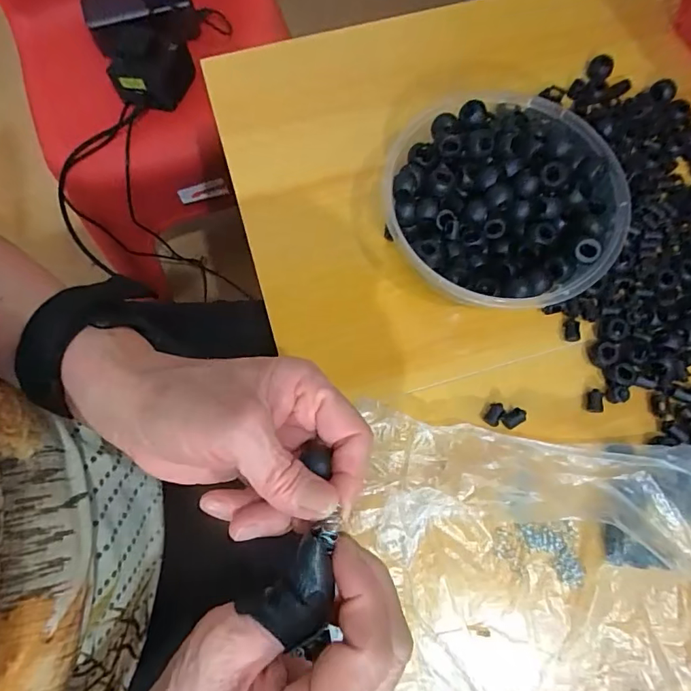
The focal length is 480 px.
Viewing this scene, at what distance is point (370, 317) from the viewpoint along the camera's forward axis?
32.0 cm

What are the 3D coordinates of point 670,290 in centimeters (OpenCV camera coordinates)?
(21.8, -3.7, 32.2)

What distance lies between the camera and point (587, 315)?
321 millimetres

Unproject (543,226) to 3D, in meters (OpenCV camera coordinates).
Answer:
(0.120, -0.072, 0.292)

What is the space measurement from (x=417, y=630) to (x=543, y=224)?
0.246 metres

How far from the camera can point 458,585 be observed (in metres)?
0.278

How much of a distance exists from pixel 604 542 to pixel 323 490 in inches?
7.42

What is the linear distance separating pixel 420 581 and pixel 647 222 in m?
0.285

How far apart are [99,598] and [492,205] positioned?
32.9cm

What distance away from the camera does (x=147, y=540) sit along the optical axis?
12.70 inches

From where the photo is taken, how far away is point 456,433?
0.292 meters

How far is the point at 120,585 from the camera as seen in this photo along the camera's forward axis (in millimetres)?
295

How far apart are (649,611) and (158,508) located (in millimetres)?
311

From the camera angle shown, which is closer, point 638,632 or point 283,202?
point 638,632

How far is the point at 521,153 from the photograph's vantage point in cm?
29.5

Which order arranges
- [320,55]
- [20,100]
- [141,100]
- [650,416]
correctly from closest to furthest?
1. [650,416]
2. [320,55]
3. [141,100]
4. [20,100]

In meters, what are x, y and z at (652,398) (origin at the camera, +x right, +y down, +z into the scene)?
(0.195, 0.034, 0.306)

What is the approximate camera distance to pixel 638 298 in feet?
1.053

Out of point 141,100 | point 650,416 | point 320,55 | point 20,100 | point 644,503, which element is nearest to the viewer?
point 644,503

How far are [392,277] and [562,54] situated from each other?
9.15 inches

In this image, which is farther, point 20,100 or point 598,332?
point 20,100

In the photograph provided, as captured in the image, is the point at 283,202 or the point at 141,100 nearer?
the point at 283,202

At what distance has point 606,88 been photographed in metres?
0.367
